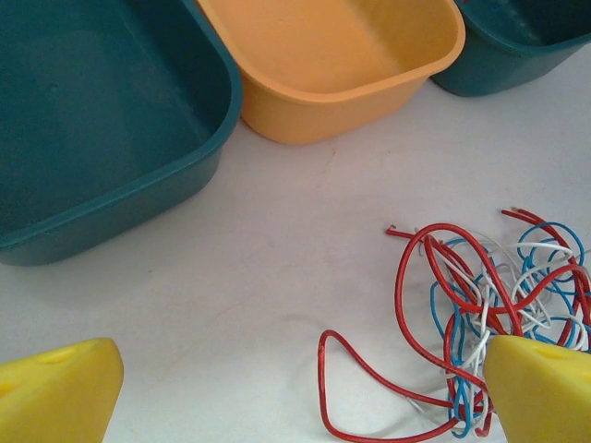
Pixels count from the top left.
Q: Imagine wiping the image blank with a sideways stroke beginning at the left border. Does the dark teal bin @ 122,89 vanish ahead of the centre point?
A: yes
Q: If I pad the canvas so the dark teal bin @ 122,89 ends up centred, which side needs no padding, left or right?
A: right
